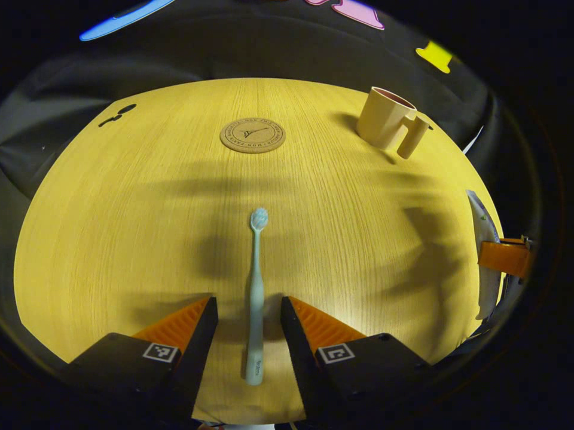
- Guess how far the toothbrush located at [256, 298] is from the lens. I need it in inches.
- 5.3 inches
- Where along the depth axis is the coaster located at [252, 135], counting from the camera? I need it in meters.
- 0.242 meters
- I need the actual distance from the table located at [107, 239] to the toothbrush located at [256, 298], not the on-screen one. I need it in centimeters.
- 17.1 centimeters
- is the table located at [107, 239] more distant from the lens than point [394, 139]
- no
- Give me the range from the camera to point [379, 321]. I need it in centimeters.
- 14.3 centimeters
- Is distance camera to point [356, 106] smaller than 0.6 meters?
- yes
